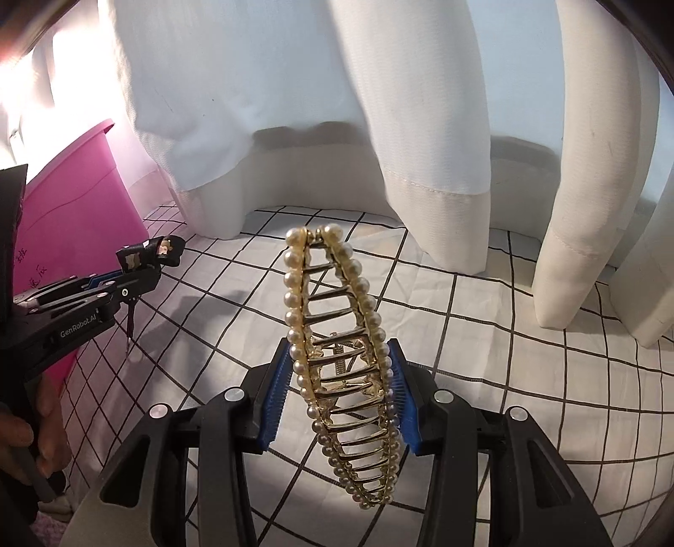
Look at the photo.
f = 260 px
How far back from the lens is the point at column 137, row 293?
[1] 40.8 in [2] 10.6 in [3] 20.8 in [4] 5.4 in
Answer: 4
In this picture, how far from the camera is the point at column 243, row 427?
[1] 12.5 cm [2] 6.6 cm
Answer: 2
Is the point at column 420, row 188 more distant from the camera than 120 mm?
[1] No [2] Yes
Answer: 2
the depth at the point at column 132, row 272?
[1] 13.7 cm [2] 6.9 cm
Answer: 1
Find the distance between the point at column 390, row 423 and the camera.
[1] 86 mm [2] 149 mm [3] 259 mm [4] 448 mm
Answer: 1
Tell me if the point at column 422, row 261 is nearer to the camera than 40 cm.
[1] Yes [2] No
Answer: 1
